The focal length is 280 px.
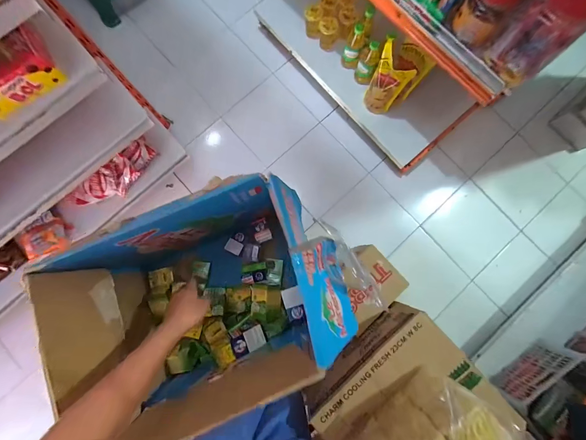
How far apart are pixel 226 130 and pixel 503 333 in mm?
1353

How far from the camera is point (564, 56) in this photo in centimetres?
145.8

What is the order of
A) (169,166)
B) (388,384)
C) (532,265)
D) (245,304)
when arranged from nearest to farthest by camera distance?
(245,304), (388,384), (169,166), (532,265)

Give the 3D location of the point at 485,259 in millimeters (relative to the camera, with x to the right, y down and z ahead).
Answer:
(801, 164, 1163)

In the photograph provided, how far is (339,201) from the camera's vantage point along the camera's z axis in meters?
1.219

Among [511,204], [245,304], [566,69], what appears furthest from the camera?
[566,69]

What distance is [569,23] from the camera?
0.573 m

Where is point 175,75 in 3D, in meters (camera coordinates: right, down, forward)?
(-0.517, -0.636, 1.230)

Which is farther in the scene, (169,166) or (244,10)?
(244,10)

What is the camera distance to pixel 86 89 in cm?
53.4

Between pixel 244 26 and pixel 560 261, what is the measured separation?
1640 mm

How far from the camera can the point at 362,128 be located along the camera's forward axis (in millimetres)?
1137

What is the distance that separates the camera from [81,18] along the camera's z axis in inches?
48.37

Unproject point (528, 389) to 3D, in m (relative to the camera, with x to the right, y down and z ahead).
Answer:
(0.734, 0.529, 0.871)

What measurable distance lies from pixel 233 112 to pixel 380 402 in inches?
45.53

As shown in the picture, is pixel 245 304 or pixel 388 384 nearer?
pixel 245 304

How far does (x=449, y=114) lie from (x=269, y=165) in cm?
80.5

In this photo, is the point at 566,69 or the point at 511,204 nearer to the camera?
the point at 511,204

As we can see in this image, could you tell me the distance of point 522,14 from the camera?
0.616m

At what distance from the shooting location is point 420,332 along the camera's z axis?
28.91 inches

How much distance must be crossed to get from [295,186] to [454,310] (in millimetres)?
809

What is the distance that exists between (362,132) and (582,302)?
104.7cm

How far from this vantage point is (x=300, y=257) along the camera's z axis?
0.379 meters
